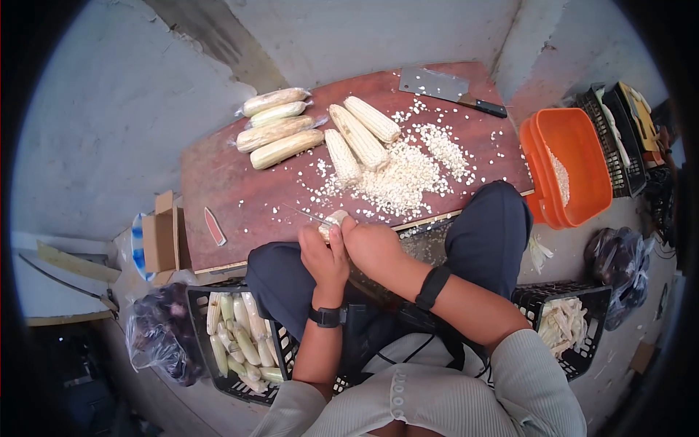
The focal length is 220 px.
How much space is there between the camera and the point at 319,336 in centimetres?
35.2

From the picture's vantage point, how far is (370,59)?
46.1 centimetres

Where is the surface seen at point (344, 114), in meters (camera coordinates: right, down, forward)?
(-0.012, -0.230, 0.450)

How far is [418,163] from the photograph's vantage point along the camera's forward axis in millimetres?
459

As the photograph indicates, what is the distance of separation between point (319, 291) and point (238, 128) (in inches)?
19.39

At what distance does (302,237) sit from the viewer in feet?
1.136

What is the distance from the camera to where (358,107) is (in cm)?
44.2

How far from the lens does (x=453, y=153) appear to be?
45.3cm

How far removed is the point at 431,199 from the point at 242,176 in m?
0.460

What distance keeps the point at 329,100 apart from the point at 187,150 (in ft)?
1.602

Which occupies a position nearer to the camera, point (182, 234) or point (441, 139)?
point (441, 139)

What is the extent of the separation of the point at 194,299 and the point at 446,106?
99.0 cm

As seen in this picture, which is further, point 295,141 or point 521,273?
point 521,273

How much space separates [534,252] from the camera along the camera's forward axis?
2.098 feet

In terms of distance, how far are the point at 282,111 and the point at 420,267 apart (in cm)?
45.4

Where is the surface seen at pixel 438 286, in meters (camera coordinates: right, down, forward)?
(0.121, 0.091, 0.278)

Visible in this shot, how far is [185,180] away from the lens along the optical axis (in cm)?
54.8

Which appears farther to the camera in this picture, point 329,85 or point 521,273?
point 521,273

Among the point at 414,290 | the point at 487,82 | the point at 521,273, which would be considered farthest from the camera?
the point at 521,273

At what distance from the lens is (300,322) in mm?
384

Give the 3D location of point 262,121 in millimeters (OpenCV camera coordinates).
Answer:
(-216, -244, 483)

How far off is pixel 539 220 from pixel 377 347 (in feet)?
1.774

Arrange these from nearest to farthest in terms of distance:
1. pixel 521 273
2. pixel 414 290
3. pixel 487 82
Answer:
pixel 414 290 < pixel 487 82 < pixel 521 273
